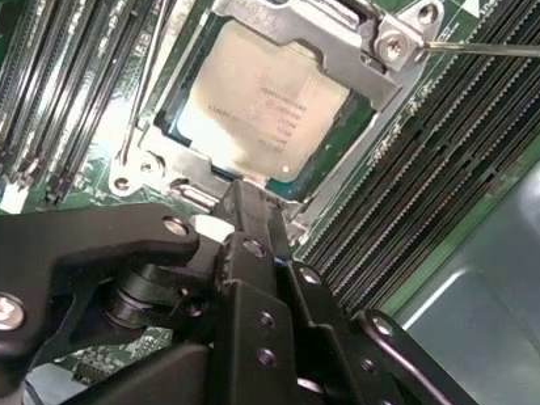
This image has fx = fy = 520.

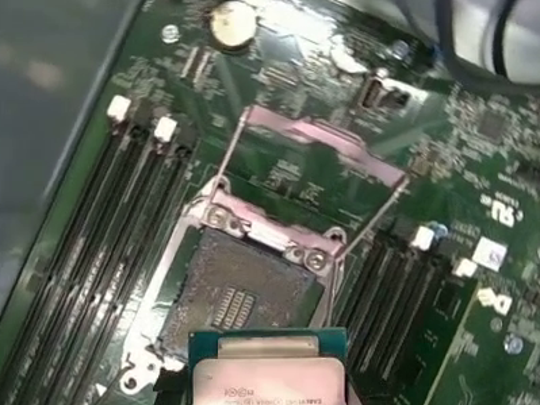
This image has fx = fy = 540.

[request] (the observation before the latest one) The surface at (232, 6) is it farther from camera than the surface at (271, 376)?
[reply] Yes
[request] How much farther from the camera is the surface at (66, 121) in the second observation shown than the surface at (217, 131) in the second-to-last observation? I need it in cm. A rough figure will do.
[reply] 4 centimetres
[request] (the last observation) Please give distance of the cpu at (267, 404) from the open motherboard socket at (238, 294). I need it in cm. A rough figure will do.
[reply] 9 centimetres
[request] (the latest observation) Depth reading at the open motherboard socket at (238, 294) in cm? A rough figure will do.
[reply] 23 centimetres
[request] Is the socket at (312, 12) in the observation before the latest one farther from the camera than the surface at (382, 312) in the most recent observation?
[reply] No
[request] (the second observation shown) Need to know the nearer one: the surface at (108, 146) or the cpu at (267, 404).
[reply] The cpu at (267, 404)
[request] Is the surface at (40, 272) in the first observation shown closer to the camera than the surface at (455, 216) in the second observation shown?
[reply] Yes
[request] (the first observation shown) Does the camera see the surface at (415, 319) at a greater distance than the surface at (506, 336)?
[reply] Yes
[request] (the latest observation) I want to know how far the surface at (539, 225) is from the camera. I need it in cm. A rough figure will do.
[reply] 25 centimetres
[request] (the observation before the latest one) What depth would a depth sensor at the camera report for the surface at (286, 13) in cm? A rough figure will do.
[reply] 15 centimetres
